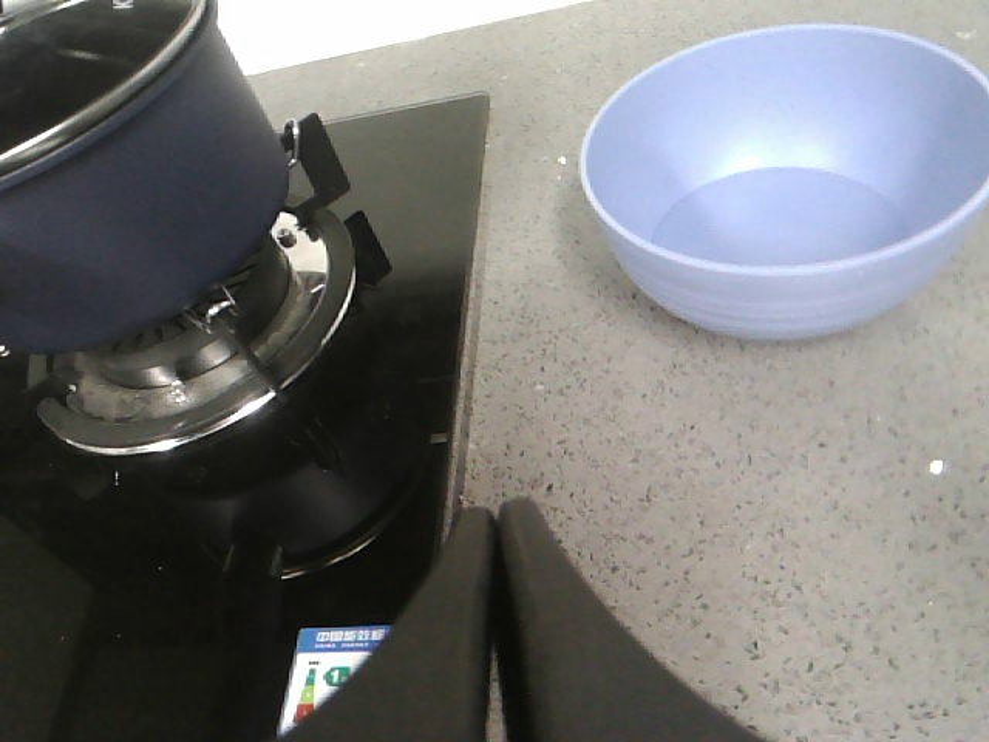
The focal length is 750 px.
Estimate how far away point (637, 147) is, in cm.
33.7
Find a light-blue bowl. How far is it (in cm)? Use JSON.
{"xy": [784, 176], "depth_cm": 35.6}
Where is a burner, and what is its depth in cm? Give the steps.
Position in the image: (197, 371)
Edges: (66, 440), (353, 259)
Size in pixels = √((353 - 66)² + (440 - 259)²) = 339 px
True size ≈ 16.1 cm
Distance = focal length · true size / size in pixels = 750 · 16.1 / 339 = 35.6 cm
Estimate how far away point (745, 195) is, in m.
0.354
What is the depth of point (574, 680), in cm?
6.9
